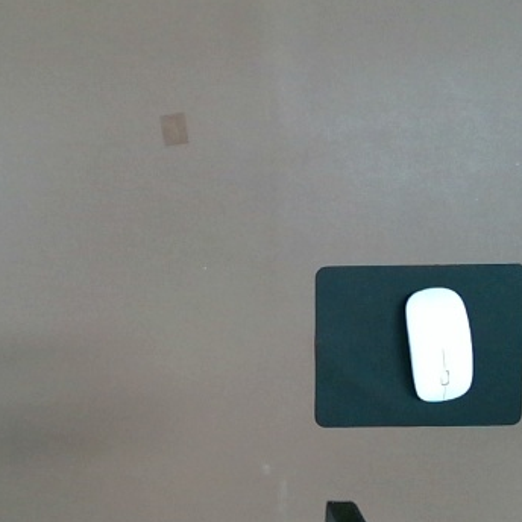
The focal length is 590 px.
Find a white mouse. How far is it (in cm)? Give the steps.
Position in the image: (437, 323)
Opposite edges: (434, 289), (447, 399)
Size in the image = √((447 - 434)² + (399 - 289)²) = 111 px
Actual size ≈ 10.7 cm
Distance from the camera = focal length · actual size / size in the image = 590 · 10.7 / 111 = 56.9 cm
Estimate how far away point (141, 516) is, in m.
0.61
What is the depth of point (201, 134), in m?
0.56
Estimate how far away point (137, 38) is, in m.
0.55
